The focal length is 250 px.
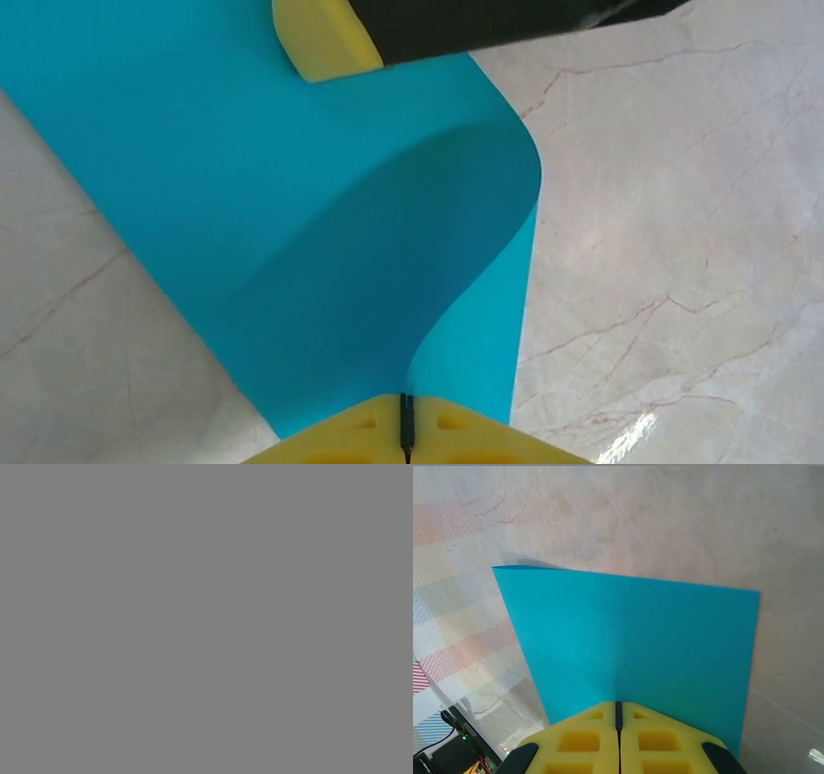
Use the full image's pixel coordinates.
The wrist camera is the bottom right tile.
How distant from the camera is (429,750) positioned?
0.429m

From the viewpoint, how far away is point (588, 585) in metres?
0.075

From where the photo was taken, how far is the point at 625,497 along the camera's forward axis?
56 millimetres

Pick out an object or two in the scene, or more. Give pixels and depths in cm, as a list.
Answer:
- sheet [631,635]: 7.3 cm

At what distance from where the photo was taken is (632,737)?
0.066m

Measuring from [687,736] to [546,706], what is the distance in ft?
0.313

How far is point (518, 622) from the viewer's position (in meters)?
0.113

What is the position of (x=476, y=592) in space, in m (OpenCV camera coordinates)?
(-0.078, -0.016, 0.142)

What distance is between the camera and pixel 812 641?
0.146ft

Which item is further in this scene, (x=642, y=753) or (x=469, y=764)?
(x=469, y=764)

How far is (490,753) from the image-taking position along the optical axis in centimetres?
42.2

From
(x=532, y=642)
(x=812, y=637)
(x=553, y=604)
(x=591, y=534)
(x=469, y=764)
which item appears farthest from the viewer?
(x=469, y=764)

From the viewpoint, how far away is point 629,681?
0.084 meters

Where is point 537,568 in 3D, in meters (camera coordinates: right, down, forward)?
(-0.027, -0.018, 0.088)

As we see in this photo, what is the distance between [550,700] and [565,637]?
53 mm

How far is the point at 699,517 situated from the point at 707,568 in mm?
10

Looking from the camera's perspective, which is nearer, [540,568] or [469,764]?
[540,568]

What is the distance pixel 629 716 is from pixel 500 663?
0.126 metres
